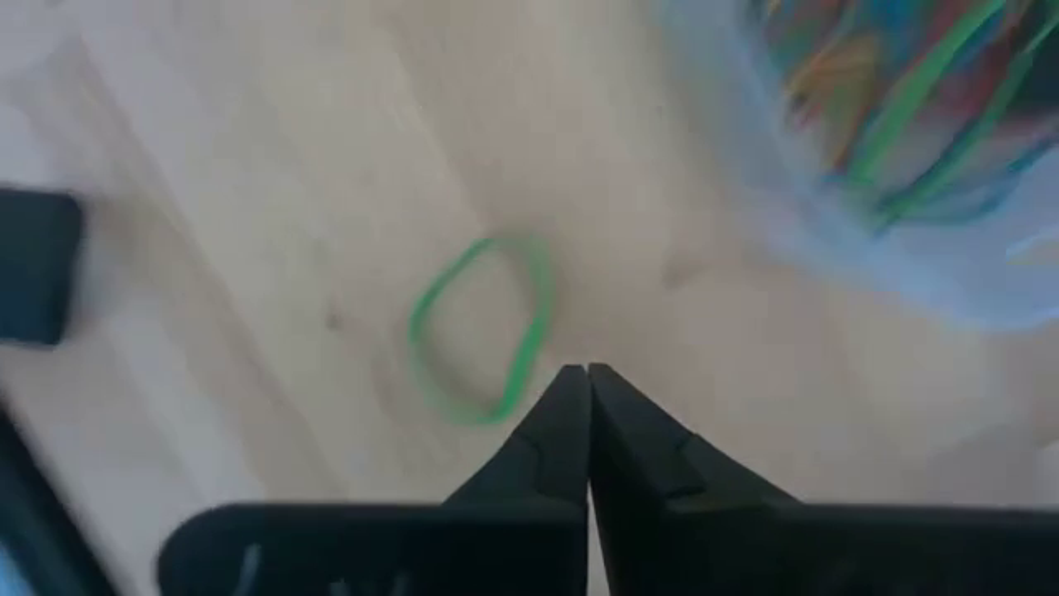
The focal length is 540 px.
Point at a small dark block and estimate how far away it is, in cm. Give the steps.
Location: (42, 216)
Edges: (42, 192), (42, 343)
Apparent span = 343 - 192 = 151 px
Physical span: about 5.2 cm
Depth = focal length * physical span / apparent span = 540 * 5.2 / 151 = 18.6 cm
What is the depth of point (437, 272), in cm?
18.9
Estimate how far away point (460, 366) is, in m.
0.192
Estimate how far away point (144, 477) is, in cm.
19.5
